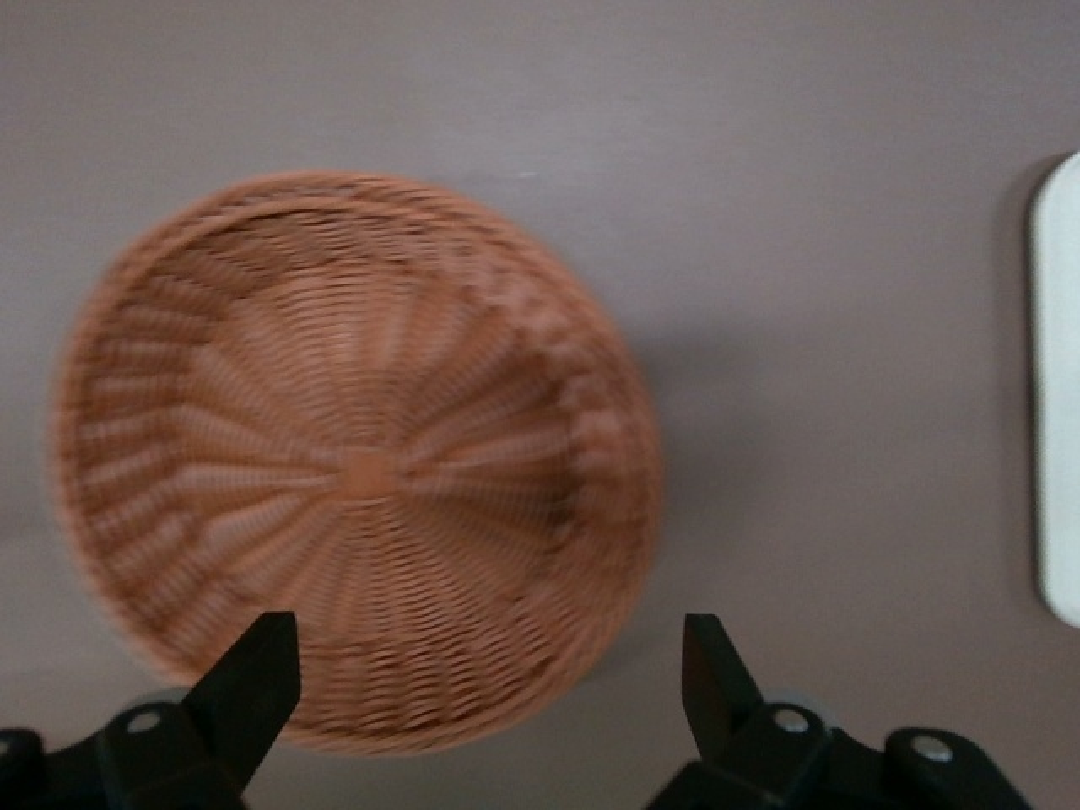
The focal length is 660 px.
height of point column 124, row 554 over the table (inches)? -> roughly 1.6 inches
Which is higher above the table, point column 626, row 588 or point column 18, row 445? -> point column 626, row 588
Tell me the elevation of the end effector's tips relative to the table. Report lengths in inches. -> roughly 7.9 inches
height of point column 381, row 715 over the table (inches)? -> roughly 1.6 inches
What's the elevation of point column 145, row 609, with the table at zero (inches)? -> roughly 1.8 inches
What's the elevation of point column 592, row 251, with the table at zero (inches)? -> roughly 0.0 inches
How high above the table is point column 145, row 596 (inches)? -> roughly 1.6 inches
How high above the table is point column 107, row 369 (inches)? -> roughly 1.7 inches
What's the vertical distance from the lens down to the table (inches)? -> roughly 13.7 inches
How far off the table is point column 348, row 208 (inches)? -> roughly 2.2 inches
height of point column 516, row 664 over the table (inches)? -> roughly 1.5 inches
